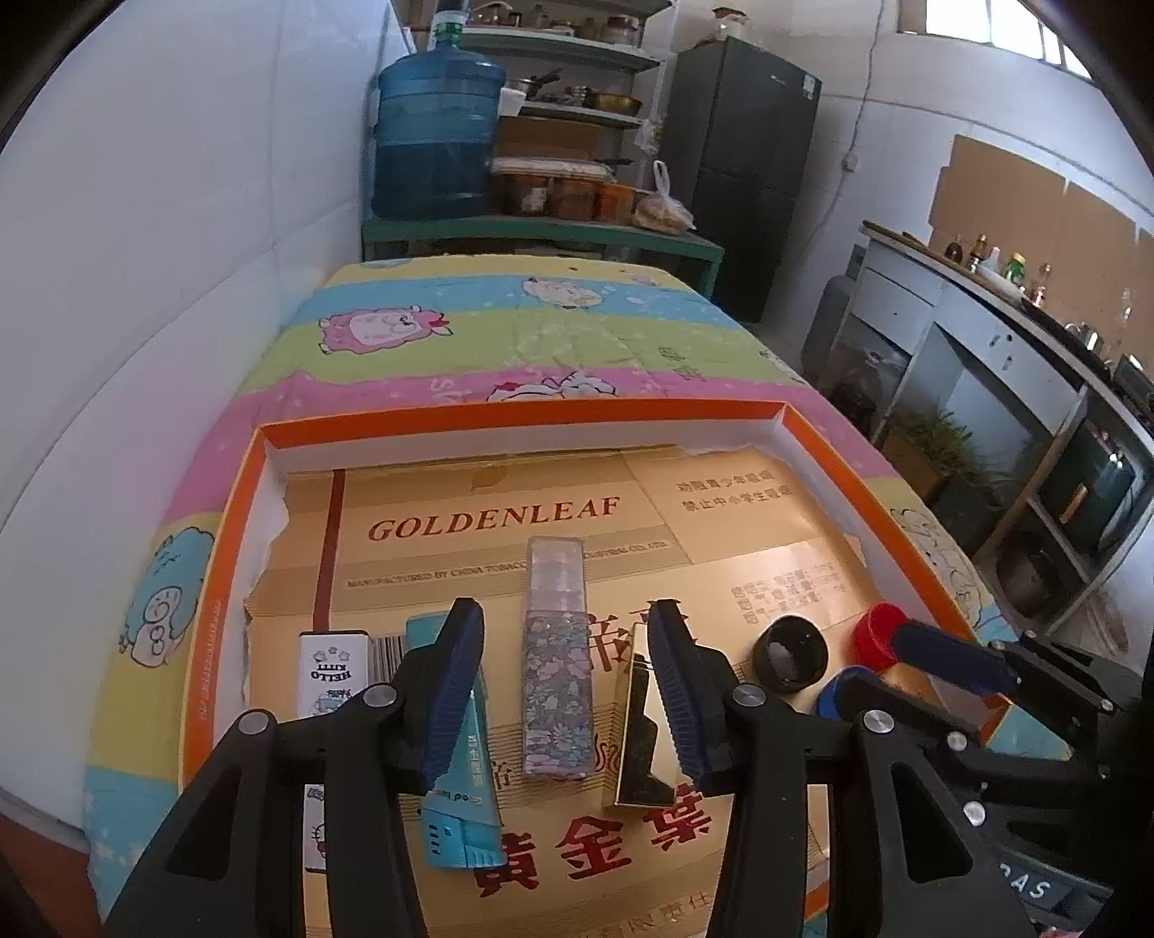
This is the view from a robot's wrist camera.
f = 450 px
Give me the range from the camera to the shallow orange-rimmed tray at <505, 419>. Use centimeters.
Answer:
It's 21.4 cm away.
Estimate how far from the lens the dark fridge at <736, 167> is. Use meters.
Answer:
The dark fridge at <736, 167> sits about 1.482 m away.
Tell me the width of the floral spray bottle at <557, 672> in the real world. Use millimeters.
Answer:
It measures about 21 mm.
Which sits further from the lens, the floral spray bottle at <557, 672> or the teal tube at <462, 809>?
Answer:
The floral spray bottle is further.
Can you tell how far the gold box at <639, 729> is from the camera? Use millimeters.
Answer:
Roughly 117 mm from the viewpoint.
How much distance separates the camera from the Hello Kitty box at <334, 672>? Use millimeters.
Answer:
About 117 mm.
